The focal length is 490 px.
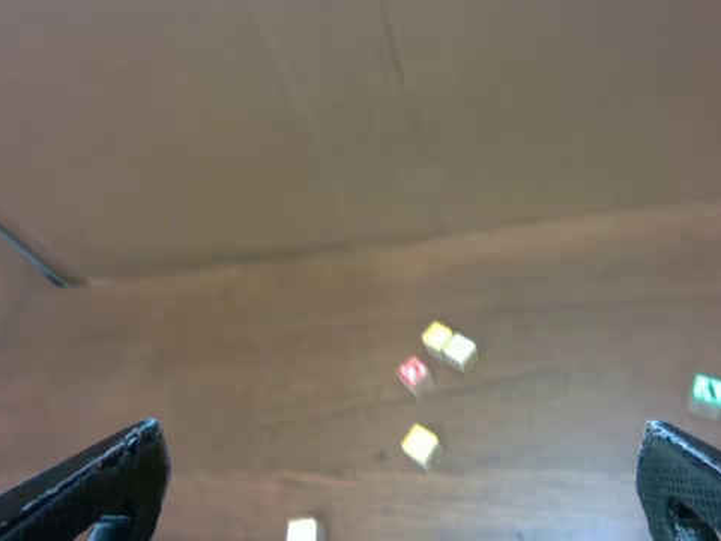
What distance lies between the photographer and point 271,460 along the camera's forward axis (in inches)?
23.88

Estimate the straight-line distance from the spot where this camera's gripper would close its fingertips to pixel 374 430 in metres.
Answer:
0.513

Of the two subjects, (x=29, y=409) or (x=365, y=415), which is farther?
(x=29, y=409)

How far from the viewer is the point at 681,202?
63.7 centimetres

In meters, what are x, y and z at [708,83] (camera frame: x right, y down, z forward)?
(0.398, -0.215, 0.522)

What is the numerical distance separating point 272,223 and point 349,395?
0.333 m

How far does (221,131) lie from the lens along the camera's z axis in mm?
700

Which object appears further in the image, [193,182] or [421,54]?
[193,182]

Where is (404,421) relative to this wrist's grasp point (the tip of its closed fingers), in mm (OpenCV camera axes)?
(46, 144, 481)

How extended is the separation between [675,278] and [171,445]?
2.252 ft

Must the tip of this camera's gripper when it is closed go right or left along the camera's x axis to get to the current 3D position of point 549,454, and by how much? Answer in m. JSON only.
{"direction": "right", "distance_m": 0.188}

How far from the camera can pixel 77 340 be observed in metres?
0.915

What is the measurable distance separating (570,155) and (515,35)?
0.181 m

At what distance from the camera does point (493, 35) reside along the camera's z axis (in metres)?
0.531

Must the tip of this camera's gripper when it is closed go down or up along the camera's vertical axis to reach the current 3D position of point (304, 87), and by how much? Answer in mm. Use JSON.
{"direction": "up", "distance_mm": 266}

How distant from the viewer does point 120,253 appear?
38.03 inches

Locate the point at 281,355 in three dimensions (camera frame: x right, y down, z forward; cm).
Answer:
(-11.2, 12.2, 71.5)

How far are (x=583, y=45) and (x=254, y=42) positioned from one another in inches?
14.97

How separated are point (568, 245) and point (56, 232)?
914 millimetres

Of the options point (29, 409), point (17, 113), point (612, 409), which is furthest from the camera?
point (29, 409)

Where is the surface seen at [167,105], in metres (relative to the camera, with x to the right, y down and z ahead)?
(-0.262, -0.225, 0.685)

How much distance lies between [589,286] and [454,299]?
177 millimetres

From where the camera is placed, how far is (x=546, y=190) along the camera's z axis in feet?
2.205

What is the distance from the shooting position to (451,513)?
491 millimetres

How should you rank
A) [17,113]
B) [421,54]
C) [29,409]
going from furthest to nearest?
[29,409], [17,113], [421,54]

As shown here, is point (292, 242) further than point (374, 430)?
Yes

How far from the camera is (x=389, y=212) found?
756 mm
